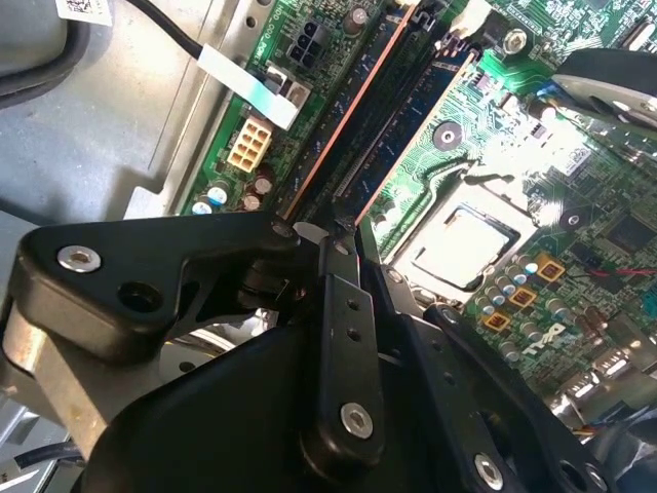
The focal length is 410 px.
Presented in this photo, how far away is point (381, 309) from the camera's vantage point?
0.111 metres

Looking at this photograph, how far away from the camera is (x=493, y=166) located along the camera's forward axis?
170 mm

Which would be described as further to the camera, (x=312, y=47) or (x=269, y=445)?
(x=312, y=47)

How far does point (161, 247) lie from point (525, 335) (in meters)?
0.205

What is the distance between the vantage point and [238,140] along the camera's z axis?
15.0 cm

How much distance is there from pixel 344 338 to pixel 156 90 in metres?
0.140

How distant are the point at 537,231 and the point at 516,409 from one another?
12.0 centimetres

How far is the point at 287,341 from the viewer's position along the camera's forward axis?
8.3 centimetres

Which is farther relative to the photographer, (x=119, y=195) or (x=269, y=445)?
(x=119, y=195)

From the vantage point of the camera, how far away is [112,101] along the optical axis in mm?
168

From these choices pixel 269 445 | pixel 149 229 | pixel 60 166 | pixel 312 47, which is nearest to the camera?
pixel 269 445

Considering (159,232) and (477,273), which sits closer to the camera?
(159,232)

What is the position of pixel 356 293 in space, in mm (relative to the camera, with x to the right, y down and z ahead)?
(7, 12, 100)

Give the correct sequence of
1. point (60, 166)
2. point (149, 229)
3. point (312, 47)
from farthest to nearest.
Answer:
point (60, 166) → point (312, 47) → point (149, 229)

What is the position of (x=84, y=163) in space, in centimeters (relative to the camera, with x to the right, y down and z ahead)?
(-11.0, -3.7, 18.2)

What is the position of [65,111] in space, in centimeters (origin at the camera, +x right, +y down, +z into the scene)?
(-11.1, -5.7, 17.0)

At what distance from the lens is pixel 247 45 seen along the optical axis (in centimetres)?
15.3

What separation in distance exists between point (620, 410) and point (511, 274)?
85 millimetres

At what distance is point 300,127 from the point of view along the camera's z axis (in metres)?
0.154

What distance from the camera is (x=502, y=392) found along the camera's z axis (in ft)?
0.307

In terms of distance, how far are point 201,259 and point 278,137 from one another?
0.264 ft

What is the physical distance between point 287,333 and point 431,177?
110mm

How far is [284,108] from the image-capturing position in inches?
5.32
